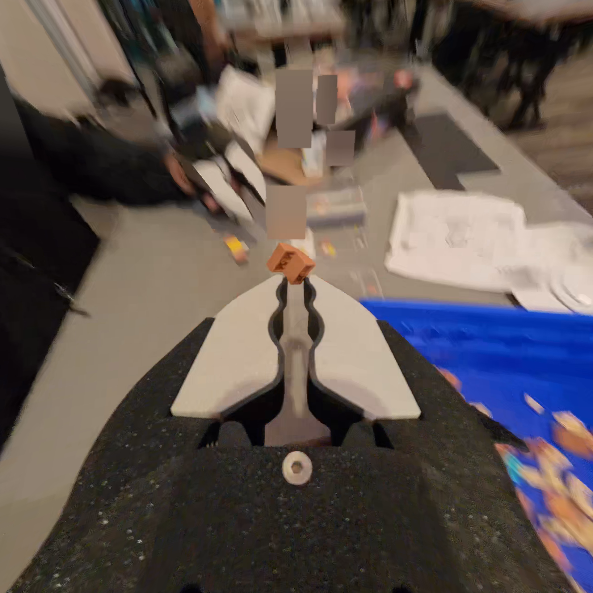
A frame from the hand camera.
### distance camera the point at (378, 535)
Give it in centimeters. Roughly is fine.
I'd say 4 cm.

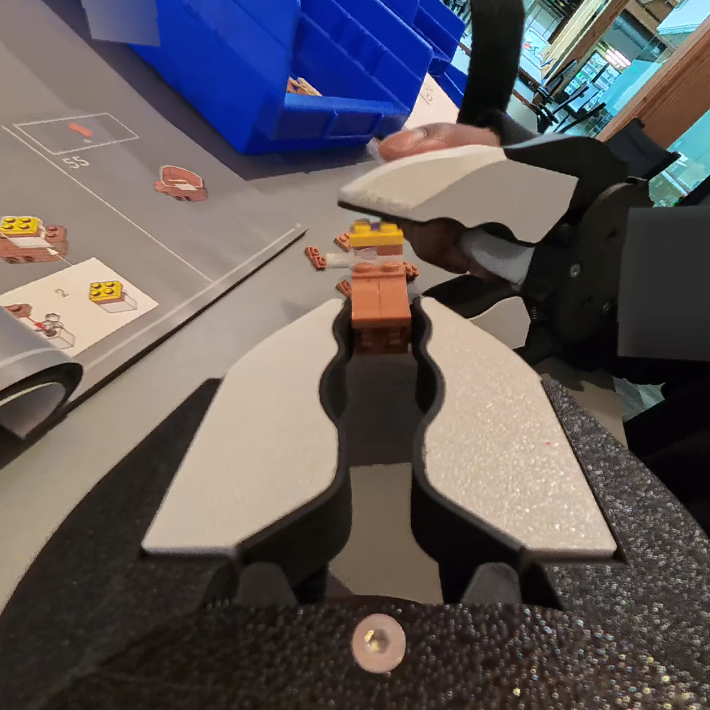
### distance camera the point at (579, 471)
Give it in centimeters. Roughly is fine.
I'd say 7 cm.

